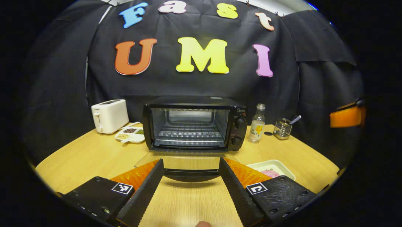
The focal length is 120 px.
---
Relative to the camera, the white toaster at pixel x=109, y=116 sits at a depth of 17 inches.
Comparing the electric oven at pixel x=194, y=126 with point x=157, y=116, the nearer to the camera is point x=157, y=116.
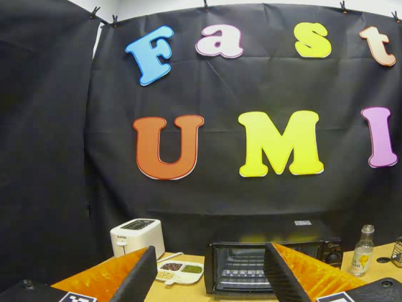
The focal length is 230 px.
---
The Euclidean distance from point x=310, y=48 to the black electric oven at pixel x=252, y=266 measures 42 inches.
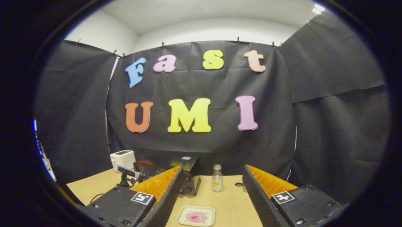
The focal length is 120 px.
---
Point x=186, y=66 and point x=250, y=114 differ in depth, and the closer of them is point x=250, y=114.
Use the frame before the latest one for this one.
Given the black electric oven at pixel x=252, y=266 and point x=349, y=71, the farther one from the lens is point x=349, y=71.
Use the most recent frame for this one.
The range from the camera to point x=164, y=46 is 44 inches.
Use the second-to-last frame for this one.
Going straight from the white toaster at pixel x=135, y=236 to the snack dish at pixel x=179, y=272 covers 7 inches.
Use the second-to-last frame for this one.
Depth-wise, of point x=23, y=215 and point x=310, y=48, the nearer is point x=23, y=215.
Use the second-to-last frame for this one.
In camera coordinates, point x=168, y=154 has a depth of 36 inches.
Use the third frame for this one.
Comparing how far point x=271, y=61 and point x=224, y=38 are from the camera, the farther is point x=224, y=38.
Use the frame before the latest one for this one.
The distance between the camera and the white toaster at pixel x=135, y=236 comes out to 25 inches.
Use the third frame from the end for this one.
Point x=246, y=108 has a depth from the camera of 13 inches.
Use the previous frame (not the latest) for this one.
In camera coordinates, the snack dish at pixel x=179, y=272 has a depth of 24 inches.
